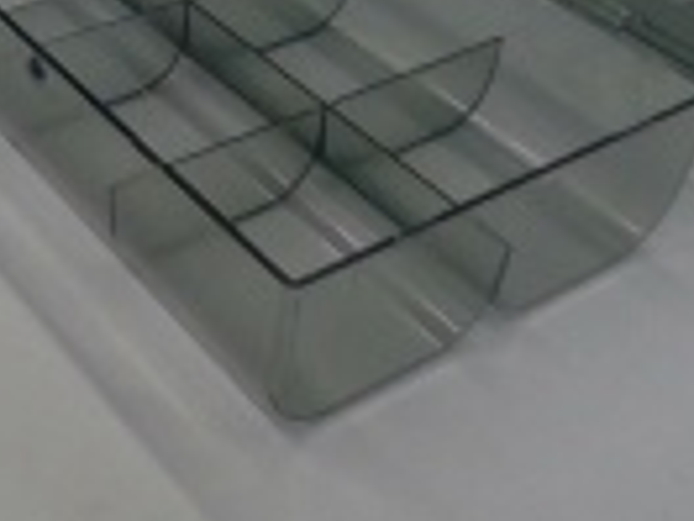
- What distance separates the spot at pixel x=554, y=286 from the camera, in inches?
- 10.9 in.
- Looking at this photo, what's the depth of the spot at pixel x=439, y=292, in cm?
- 23.9 cm.
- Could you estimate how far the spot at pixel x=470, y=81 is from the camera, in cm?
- 31.5 cm.
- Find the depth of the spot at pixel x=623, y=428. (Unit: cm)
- 25.4 cm.
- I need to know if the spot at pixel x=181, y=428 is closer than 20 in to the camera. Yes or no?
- Yes.
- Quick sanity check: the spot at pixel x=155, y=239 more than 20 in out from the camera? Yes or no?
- No.
